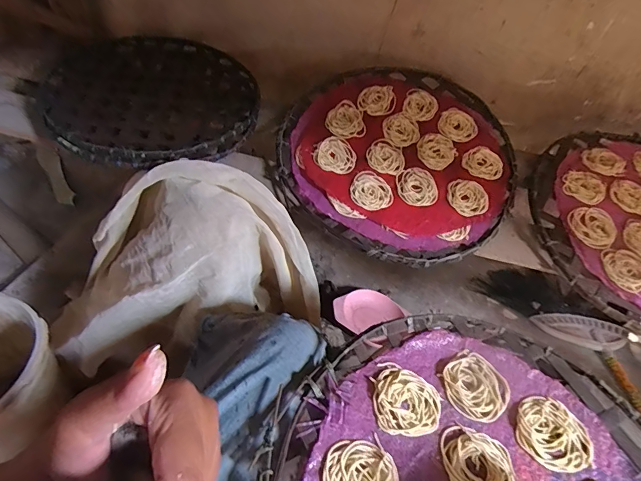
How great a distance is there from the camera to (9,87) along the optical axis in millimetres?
700

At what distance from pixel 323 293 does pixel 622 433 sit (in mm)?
575

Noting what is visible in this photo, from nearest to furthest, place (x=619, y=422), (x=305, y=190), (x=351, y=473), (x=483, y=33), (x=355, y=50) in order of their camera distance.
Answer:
(x=351, y=473) → (x=619, y=422) → (x=305, y=190) → (x=483, y=33) → (x=355, y=50)

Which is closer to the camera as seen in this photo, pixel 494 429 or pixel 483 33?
pixel 494 429

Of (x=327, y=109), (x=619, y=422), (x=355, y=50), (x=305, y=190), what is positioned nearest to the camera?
(x=619, y=422)

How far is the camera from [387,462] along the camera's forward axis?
0.369 meters

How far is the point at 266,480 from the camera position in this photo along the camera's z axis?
0.345m

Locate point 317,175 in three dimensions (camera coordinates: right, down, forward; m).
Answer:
(-0.007, -0.106, 0.639)

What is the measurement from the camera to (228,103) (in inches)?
28.55

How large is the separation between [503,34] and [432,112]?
0.839 feet

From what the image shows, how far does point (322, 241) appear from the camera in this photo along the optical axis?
1037 mm

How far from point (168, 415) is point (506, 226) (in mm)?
618

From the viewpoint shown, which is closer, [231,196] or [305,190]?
[231,196]

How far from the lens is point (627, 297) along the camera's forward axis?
0.603 m

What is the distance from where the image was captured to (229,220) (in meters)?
0.503

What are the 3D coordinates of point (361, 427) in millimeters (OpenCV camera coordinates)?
(40, 184, 389)

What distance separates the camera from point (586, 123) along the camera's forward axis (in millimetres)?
912

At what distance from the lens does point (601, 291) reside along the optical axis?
2.000 ft

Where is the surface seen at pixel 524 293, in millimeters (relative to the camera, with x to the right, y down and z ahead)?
(497, 129, 1001)

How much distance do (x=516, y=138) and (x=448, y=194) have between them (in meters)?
0.421

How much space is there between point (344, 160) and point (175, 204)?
290 mm

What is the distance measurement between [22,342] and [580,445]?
78.4cm

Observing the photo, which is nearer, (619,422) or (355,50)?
(619,422)
